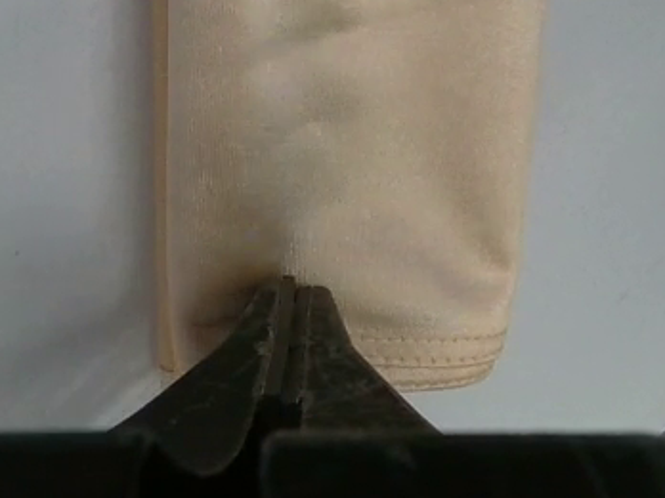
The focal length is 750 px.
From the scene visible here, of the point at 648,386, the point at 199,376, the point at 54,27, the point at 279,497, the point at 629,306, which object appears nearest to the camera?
the point at 279,497

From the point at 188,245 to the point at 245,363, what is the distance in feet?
0.160

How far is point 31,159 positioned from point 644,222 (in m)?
0.174

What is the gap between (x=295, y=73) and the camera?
0.451ft

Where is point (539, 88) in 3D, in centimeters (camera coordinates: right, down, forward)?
(5.1, -4.0, 18.4)

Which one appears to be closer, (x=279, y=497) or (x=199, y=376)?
(x=279, y=497)

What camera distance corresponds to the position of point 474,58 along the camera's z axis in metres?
0.154

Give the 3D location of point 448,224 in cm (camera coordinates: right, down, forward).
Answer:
(2.5, -0.6, 16.4)

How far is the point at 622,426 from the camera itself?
0.850ft

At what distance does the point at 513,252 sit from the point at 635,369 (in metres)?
0.103

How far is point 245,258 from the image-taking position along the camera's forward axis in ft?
0.483

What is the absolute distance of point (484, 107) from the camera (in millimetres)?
158

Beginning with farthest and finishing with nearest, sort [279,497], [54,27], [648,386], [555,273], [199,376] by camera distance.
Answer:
1. [648,386]
2. [555,273]
3. [54,27]
4. [199,376]
5. [279,497]

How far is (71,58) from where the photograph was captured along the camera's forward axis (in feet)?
0.417

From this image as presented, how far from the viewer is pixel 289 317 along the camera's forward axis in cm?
12.0

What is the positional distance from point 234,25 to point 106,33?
22 millimetres

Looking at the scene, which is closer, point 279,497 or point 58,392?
point 279,497

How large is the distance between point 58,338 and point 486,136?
0.097 meters

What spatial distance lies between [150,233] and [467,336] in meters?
0.077

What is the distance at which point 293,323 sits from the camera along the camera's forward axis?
0.118m

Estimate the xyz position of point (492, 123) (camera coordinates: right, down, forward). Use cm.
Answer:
(3.4, -2.7, 16.0)

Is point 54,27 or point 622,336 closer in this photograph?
point 54,27

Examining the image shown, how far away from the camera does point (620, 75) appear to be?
0.642 ft
